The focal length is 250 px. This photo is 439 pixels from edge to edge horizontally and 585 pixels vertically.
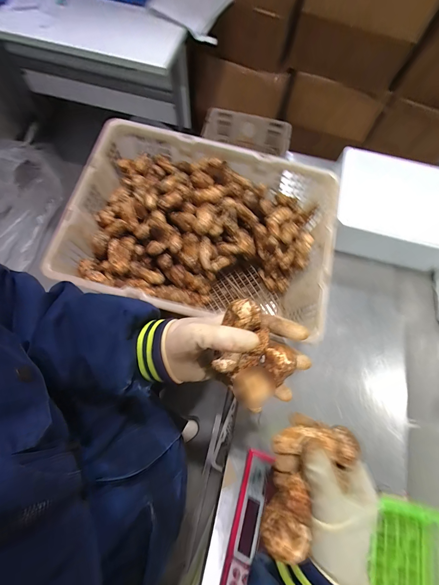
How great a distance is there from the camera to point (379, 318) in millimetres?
615

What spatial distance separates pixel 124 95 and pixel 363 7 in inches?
49.71

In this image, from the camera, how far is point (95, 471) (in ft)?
0.941

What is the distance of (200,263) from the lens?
517mm

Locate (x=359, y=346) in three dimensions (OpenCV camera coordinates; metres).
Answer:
(0.339, 0.129, 0.598)

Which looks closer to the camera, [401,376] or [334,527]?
[334,527]

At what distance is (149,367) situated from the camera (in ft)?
0.891

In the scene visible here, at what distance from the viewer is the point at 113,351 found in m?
0.253

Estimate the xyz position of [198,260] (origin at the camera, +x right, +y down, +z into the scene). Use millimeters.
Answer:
(-43, -67, 513)

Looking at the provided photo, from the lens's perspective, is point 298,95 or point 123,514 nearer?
point 123,514

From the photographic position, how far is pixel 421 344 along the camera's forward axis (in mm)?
634

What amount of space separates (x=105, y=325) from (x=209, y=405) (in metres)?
1.040

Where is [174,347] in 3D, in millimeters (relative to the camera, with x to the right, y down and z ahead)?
(-45, 55, 248)

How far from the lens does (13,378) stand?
18.9 centimetres

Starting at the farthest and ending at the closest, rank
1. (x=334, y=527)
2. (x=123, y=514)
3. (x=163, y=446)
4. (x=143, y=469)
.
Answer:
(x=163, y=446)
(x=143, y=469)
(x=123, y=514)
(x=334, y=527)

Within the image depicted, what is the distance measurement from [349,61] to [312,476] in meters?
1.846

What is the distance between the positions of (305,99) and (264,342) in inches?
71.03

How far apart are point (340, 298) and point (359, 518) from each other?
1.591 feet

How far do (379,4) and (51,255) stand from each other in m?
1.671

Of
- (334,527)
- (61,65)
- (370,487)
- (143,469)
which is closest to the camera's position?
(334,527)

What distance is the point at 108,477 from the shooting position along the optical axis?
29.5 cm

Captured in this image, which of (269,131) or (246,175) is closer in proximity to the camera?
(246,175)

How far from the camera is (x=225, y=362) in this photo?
0.244 m
